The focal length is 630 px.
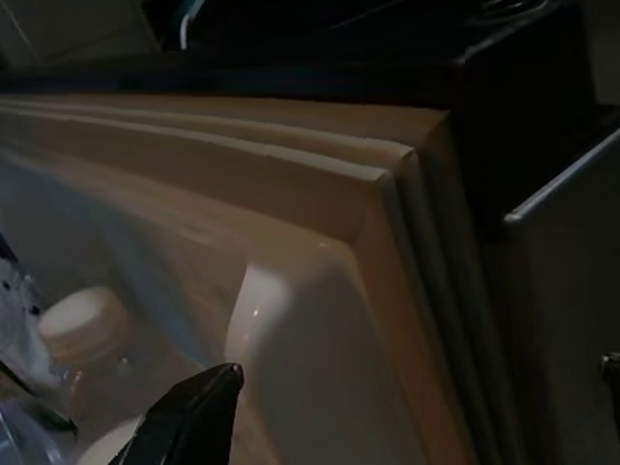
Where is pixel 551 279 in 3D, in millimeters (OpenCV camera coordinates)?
(55, 11, 138)

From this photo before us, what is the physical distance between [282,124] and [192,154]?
0.037 meters

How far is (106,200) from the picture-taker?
239 mm

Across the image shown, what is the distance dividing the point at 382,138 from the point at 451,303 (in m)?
0.039

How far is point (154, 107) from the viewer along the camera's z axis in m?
0.217

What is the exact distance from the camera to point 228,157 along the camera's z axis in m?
0.164

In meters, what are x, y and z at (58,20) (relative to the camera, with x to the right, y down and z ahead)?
(-0.332, -0.279, 0.877)

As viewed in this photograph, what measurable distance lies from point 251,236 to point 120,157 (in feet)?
0.349

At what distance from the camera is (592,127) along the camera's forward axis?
0.139 metres

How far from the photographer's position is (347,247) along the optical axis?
0.437 feet

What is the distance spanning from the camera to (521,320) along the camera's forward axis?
0.455 feet

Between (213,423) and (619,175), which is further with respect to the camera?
(619,175)

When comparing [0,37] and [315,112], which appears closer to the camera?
[315,112]

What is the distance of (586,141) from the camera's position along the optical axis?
0.139m

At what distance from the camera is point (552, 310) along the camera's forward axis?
14.1 centimetres

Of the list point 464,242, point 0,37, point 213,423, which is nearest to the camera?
point 213,423

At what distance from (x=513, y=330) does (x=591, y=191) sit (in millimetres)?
37

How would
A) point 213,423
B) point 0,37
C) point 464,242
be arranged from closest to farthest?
1. point 213,423
2. point 464,242
3. point 0,37

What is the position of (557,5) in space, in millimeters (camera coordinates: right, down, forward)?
(50, -46, 125)

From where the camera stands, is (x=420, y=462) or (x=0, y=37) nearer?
(x=420, y=462)

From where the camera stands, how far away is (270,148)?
5.84 inches

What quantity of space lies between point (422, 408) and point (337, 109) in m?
0.077

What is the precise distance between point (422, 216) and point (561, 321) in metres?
0.048
